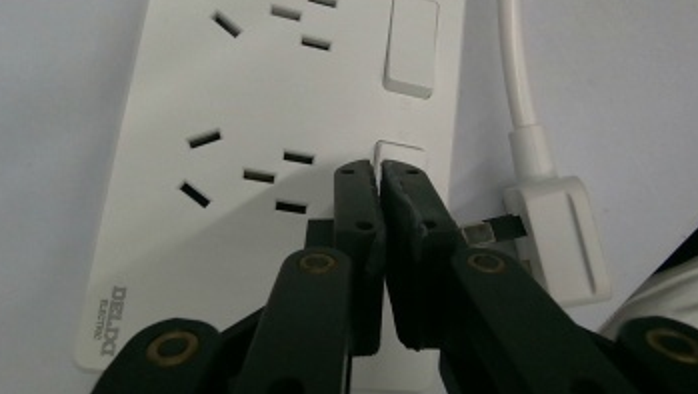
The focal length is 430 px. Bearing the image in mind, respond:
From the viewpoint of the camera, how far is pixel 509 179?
14.8cm

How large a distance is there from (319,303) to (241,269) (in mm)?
45

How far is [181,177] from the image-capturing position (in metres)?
0.101

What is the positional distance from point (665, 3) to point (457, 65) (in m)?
0.119

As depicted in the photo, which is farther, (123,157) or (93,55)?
(93,55)

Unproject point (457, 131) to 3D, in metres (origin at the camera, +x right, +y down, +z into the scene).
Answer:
(0.036, -0.022, 0.145)

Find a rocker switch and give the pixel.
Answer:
[401,153]

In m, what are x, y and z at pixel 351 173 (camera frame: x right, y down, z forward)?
(0.000, -0.006, 0.101)

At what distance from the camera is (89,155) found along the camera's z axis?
11.9cm

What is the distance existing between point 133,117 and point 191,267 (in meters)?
0.038

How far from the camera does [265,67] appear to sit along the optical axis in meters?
0.110

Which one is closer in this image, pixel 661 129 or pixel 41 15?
pixel 41 15

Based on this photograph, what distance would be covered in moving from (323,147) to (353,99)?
0.016 m

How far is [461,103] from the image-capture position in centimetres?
14.7

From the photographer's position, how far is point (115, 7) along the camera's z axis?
0.413 ft

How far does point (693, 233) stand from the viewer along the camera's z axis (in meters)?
0.166

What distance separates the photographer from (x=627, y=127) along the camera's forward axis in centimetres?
16.4

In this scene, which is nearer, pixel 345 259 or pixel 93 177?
pixel 345 259
